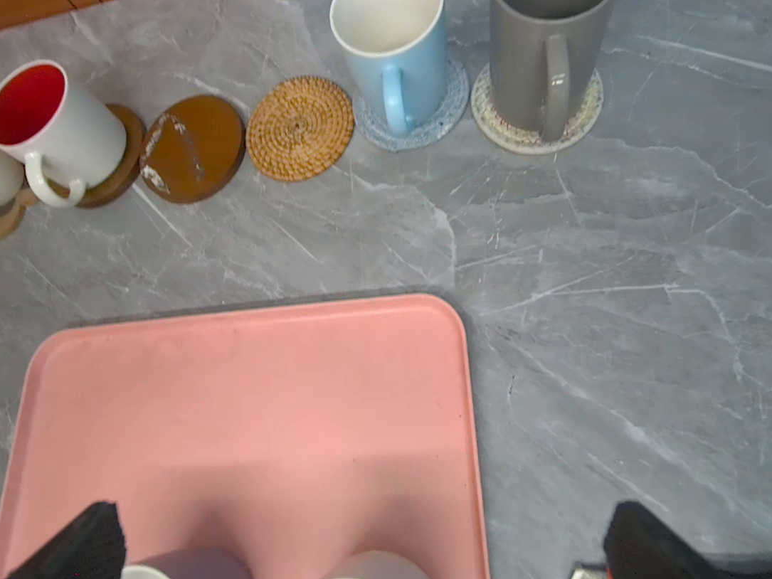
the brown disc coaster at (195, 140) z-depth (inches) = 18.4
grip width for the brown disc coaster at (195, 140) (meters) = 0.107
